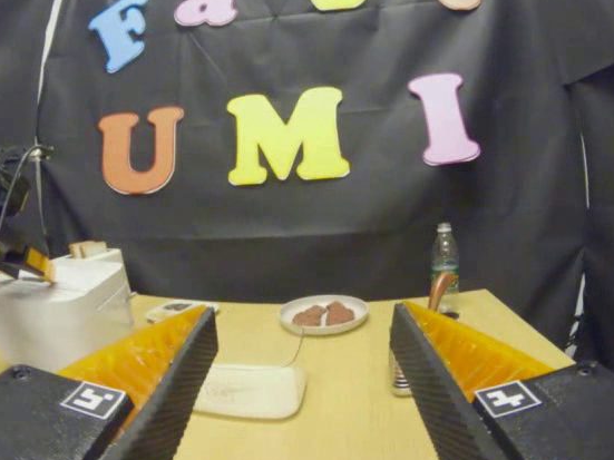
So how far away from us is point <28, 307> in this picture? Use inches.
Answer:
15.6 in
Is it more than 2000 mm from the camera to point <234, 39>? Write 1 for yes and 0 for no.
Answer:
0
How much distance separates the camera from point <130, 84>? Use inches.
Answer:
39.4 in
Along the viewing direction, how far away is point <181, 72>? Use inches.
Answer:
39.3 in
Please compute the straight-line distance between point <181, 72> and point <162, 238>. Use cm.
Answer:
61.4 cm
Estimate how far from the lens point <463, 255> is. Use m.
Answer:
0.972 m
